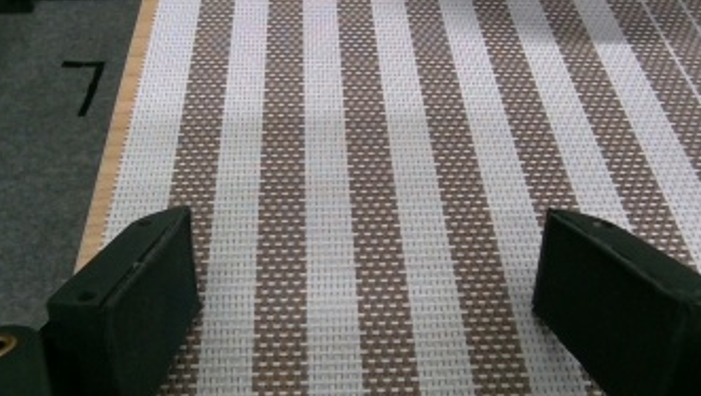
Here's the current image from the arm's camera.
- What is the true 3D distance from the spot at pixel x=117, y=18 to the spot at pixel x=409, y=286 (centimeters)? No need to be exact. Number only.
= 124
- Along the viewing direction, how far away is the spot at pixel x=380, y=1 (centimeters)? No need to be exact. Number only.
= 16
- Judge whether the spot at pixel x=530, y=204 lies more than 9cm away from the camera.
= Yes
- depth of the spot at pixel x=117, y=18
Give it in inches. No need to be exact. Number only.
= 43
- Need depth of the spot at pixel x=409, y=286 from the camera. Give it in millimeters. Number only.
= 105
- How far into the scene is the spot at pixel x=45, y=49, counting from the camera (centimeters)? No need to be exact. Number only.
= 104
